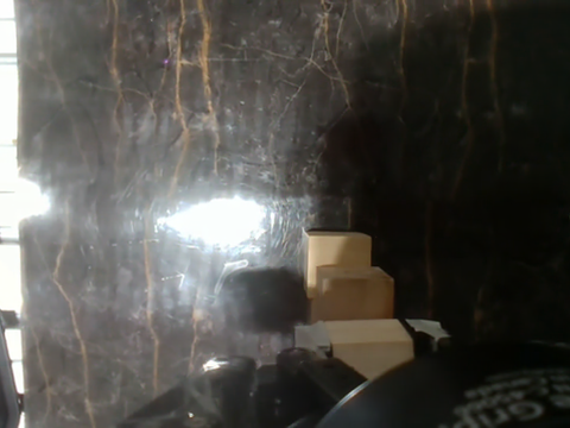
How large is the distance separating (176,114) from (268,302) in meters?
0.109

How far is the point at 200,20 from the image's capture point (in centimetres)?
27.5

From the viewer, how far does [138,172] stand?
10.91 inches

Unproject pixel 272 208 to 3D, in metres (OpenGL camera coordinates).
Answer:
(-0.007, 0.003, -0.279)

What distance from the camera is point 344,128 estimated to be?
0.915 feet

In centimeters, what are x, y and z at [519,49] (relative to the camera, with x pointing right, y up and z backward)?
(12.0, 8.4, -27.9)

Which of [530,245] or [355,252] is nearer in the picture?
[355,252]

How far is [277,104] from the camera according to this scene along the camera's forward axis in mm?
277

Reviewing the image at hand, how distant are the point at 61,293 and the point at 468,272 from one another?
0.213 m

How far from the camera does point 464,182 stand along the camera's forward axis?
0.281m

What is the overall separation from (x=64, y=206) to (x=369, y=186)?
159 millimetres

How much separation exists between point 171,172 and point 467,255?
0.159m

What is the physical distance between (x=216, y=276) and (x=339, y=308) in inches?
3.21

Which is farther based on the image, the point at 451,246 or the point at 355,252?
the point at 451,246

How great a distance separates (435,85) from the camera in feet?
0.916

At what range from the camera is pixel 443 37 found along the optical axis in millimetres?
278

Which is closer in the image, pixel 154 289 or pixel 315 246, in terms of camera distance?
pixel 315 246

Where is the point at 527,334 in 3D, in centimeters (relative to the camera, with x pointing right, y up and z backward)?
(12.7, -6.3, -28.5)

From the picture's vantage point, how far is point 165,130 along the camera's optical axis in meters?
0.277

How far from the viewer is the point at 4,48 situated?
0.274 metres

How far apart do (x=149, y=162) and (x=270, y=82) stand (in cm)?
7.5
